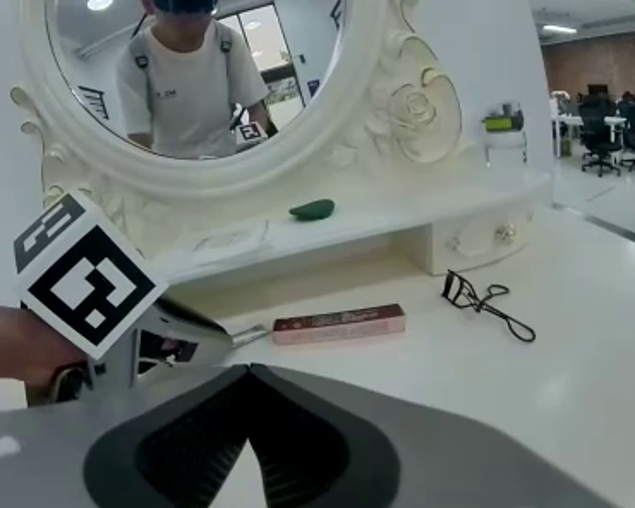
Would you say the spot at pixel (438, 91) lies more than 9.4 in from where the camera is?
yes
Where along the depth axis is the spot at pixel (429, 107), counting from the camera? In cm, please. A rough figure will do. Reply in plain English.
Seen from the camera, the spot at pixel (429, 107) lies at a depth of 33 cm.
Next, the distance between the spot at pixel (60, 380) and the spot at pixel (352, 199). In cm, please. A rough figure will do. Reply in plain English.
A straight line from the spot at pixel (60, 380) to the spot at pixel (352, 199) would be 35 cm long.
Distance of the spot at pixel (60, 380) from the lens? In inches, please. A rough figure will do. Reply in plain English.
Looking through the camera, the spot at pixel (60, 380) is about 5 in away.
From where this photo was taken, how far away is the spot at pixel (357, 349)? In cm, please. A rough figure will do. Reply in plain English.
The spot at pixel (357, 349) appears at a camera distance of 24 cm.
